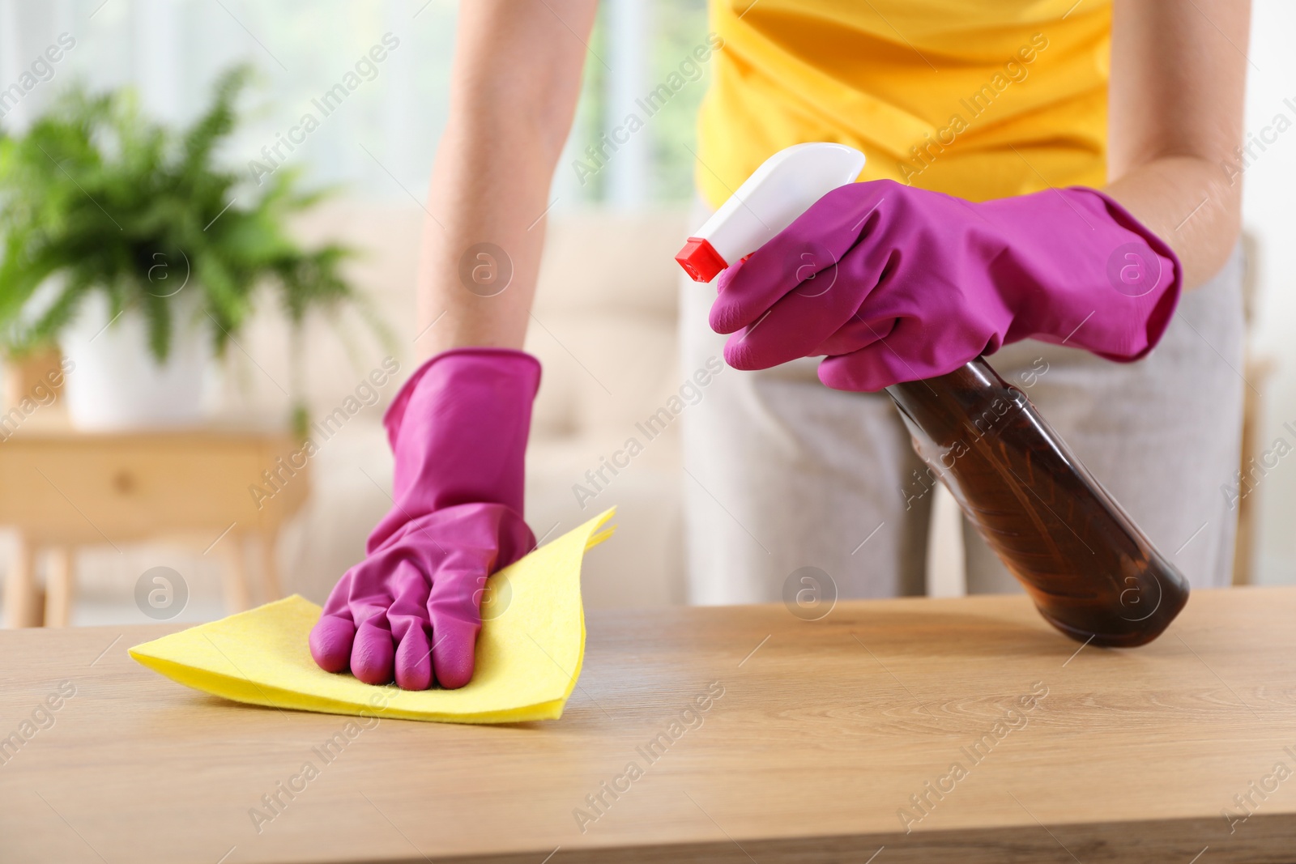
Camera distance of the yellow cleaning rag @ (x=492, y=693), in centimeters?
59.2 centimeters.

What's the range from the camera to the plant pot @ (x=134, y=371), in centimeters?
161.2 centimeters.

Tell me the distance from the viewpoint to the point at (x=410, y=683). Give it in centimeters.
60.8 centimeters.

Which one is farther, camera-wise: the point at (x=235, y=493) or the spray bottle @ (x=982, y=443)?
The point at (x=235, y=493).

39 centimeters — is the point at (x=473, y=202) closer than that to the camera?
No.

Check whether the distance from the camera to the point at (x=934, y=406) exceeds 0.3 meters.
Yes.

